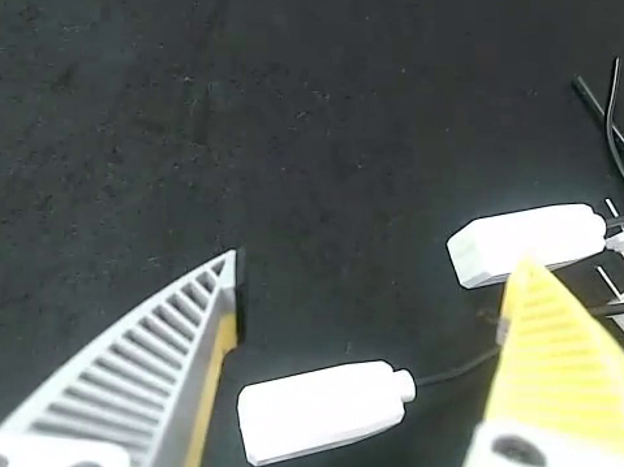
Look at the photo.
**Question:** Measure the socket for me, longest side. I need it in centimeters. Round it.
**Answer:** 6

**Question:** What distance separates the socket from the camera in centimeters? Round it.
**Answer:** 17

